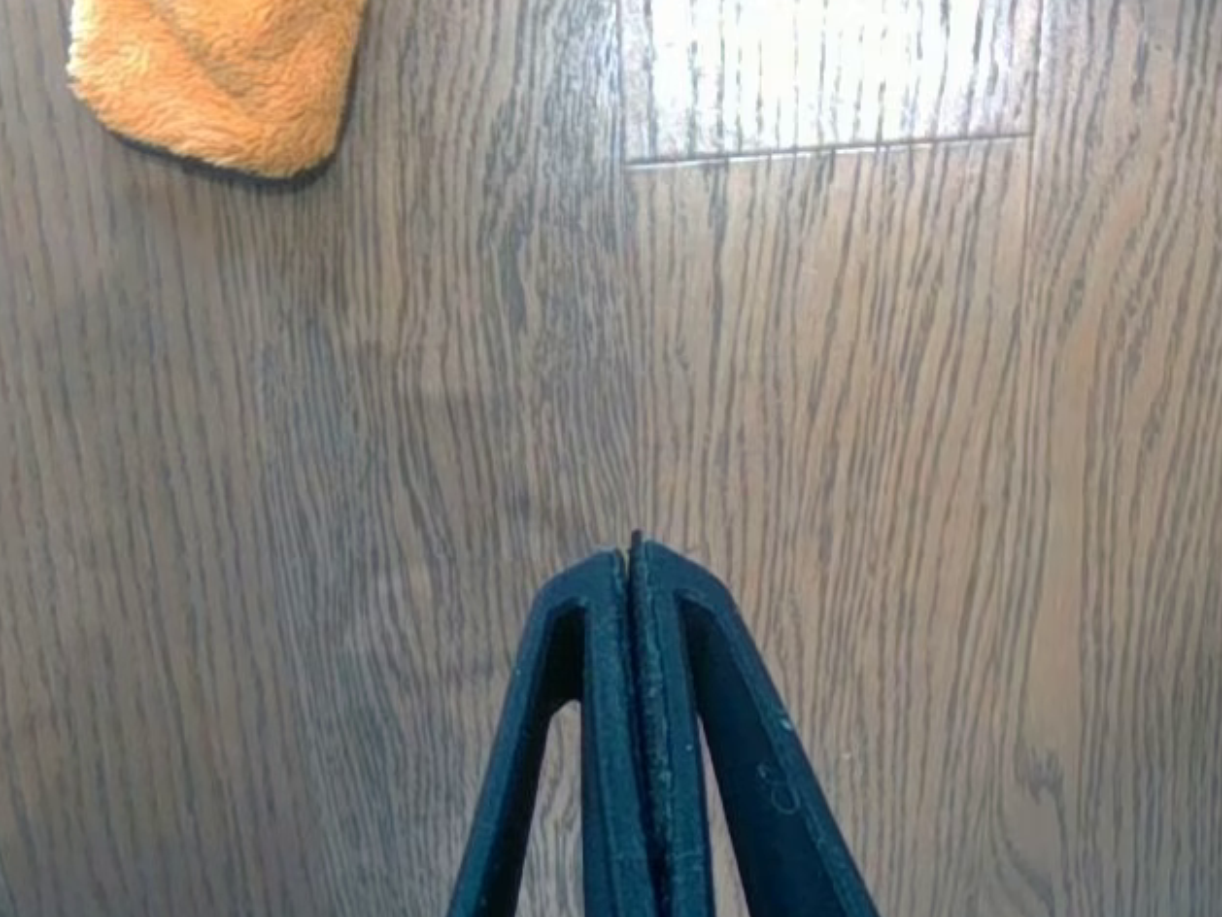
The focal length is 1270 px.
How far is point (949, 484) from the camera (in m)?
0.404
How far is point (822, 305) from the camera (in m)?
0.385
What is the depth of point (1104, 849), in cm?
45.0
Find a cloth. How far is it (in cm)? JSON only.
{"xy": [216, 16], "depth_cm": 33.6}
